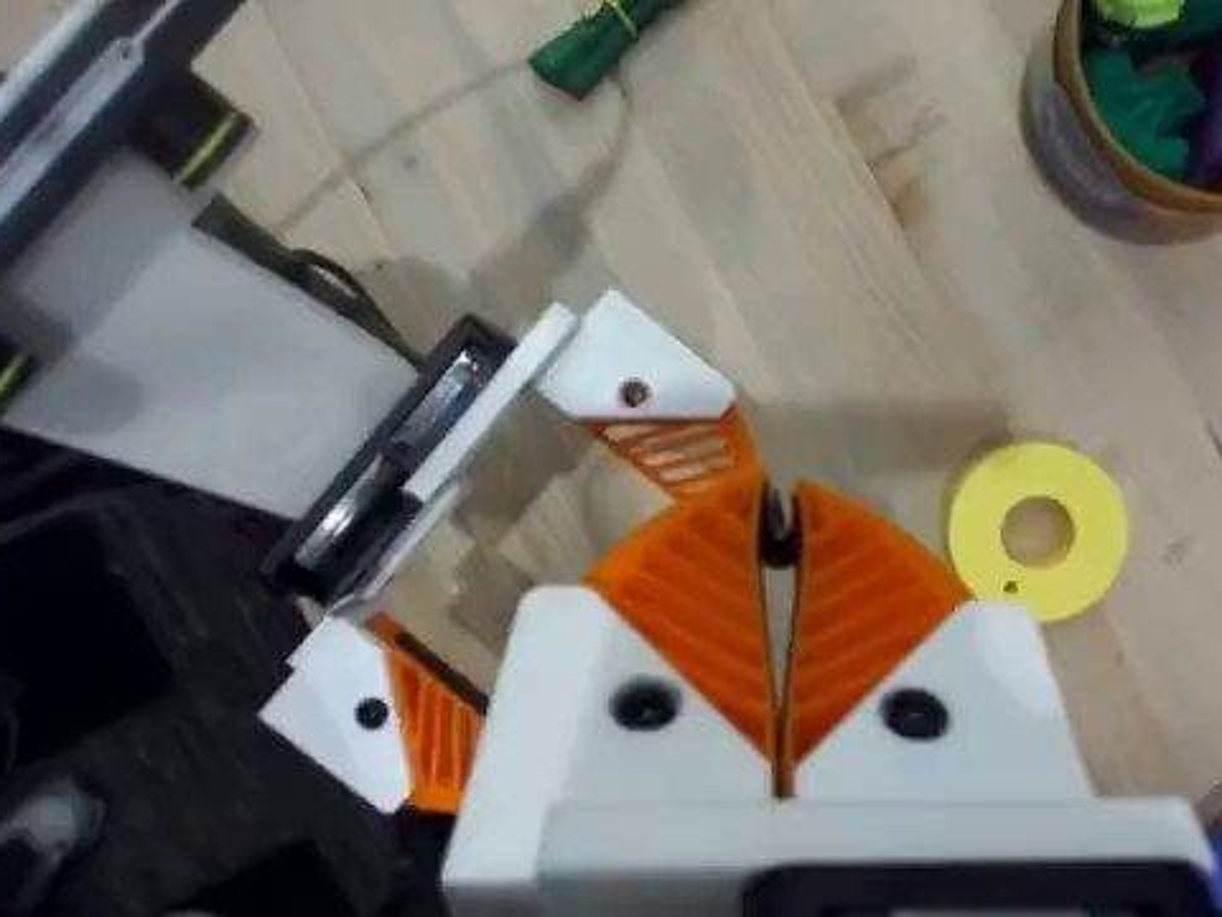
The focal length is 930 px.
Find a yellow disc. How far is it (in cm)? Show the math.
Pixel: (1032, 469)
Opposite edges: (952, 495), (1121, 561)
Apparent span = sqrt((1121 - 952)**2 + (561 - 495)**2) = 181 px
Real span ~ 8.9 cm
Distance from the camera = focal length * real span / apparent span = 930 * 8.9 / 181 = 45.7 cm
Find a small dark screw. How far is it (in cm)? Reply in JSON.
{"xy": [370, 711], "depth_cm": 29.5}
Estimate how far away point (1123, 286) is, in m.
0.467
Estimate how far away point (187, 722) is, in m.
1.268
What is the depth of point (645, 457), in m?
0.303
